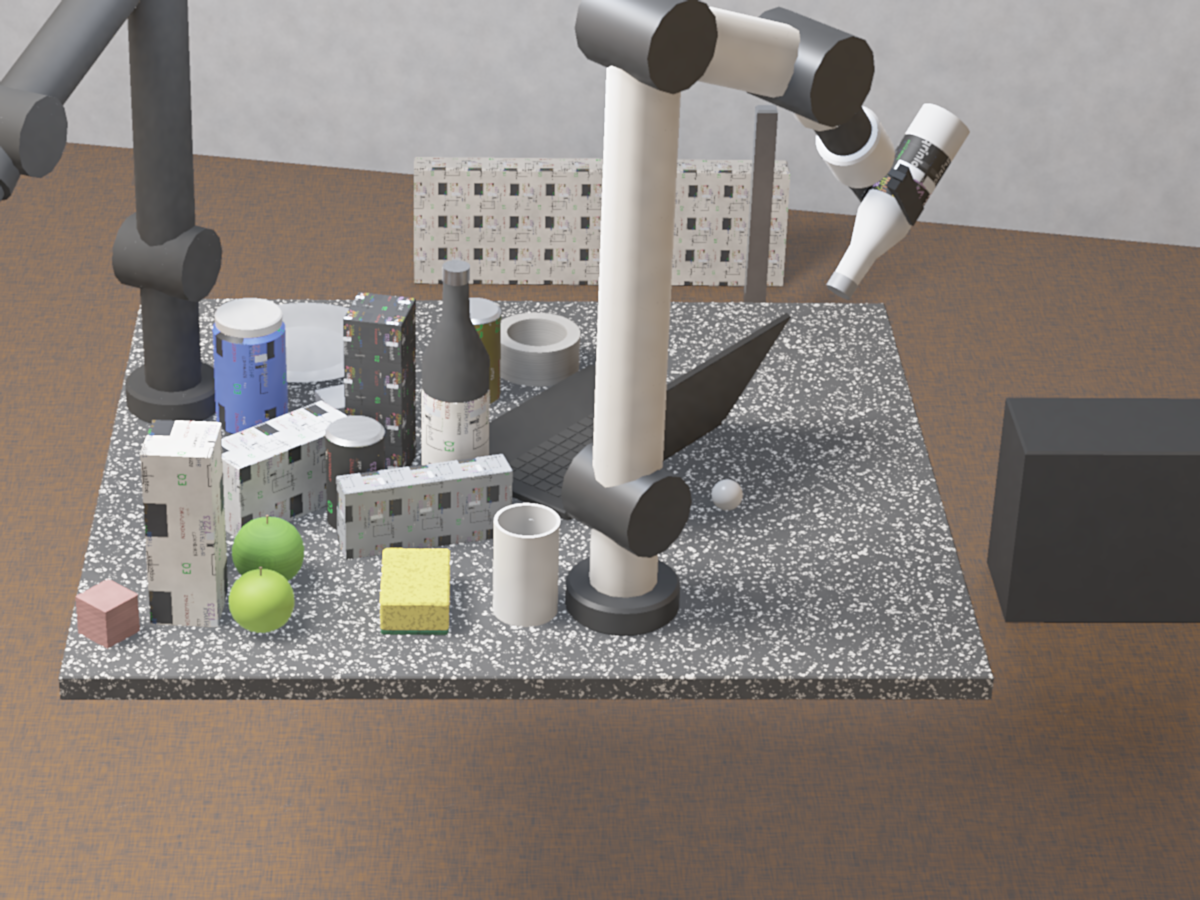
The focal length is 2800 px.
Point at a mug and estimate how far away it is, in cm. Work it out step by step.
Pixel: (526, 565)
Edges: (525, 626), (527, 504)
Span in pixels = sqrt((527 - 525)^2 + (626 - 504)^2) = 122 px
True span ≈ 13.1 cm
Distance = focal length * true span / span in pixels = 2800 * 13.1 / 122 = 300.7 cm
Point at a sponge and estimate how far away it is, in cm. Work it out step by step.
Pixel: (415, 592)
Edges: (381, 592), (449, 592)
Span in pixels = 449 - 381 = 68 px
True span ≈ 7.2 cm
Distance = focal length * true span / span in pixels = 2800 * 7.2 / 68 = 296.5 cm
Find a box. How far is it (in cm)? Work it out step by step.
Pixel: (383, 370)
Edges: (344, 381), (415, 381)
Span in pixels = 415 - 344 = 71 px
True span ≈ 8.3 cm
Distance = focal length * true span / span in pixels = 2800 * 8.3 / 71 = 327.3 cm
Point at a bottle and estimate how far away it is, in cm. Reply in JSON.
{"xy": [881, 206], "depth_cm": 307.0}
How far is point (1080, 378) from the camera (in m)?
5.240
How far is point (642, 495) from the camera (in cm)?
291.0
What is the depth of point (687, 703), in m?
4.281
